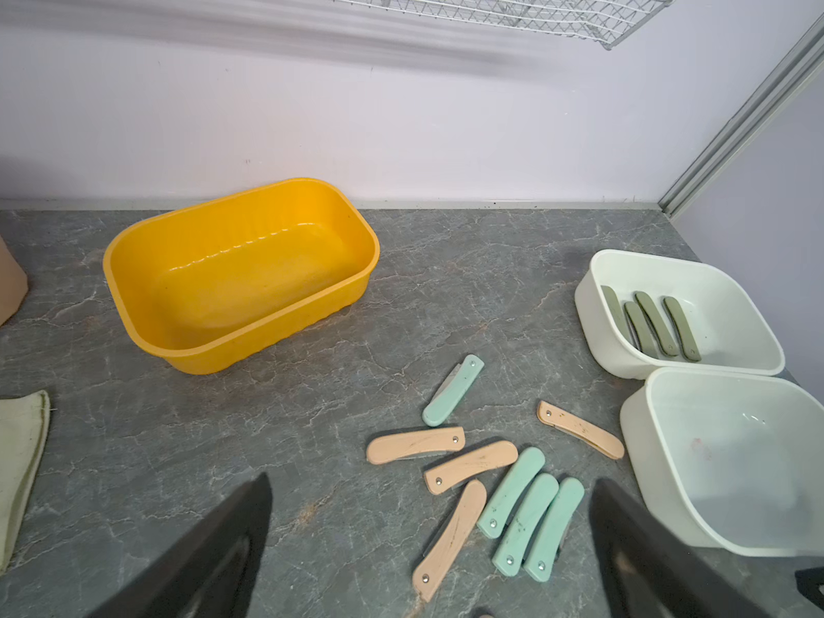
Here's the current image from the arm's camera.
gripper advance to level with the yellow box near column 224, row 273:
32 cm.
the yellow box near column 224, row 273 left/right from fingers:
Left: 23 cm.
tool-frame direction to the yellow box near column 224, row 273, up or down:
Down.
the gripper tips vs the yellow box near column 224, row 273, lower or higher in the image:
Lower.
